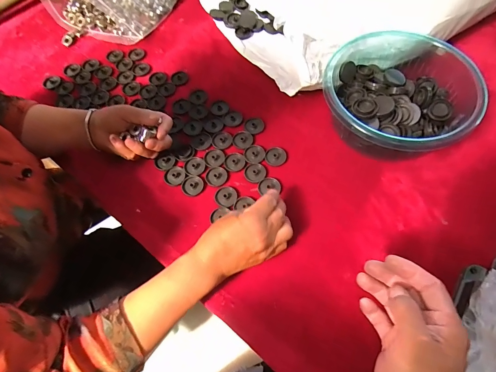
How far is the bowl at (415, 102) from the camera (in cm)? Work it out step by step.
Edge pixels: (323, 94), (488, 94)
Actual size ~ 25.4 cm
Size in pixels = 488 - 323 = 165 px
Focal length ~ 310 px
Depth = focal length * actual size / size in pixels = 310 * 25.4 / 165 = 47.7 cm
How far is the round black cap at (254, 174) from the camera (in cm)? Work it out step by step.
Edge pixels: (244, 173), (266, 173)
Actual size ~ 3.4 cm
Size in pixels = 266 - 244 = 22 px
Depth = focal length * actual size / size in pixels = 310 * 3.4 / 22 = 47.9 cm
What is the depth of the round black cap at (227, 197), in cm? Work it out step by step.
Edge pixels: (214, 196), (238, 196)
Actual size ~ 3.5 cm
Size in pixels = 238 - 214 = 24 px
Depth = focal length * actual size / size in pixels = 310 * 3.5 / 24 = 45.2 cm
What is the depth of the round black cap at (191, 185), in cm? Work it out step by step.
Edge pixels: (181, 186), (204, 186)
Actual size ~ 3.4 cm
Size in pixels = 204 - 181 = 23 px
Depth = focal length * actual size / size in pixels = 310 * 3.4 / 23 = 45.8 cm
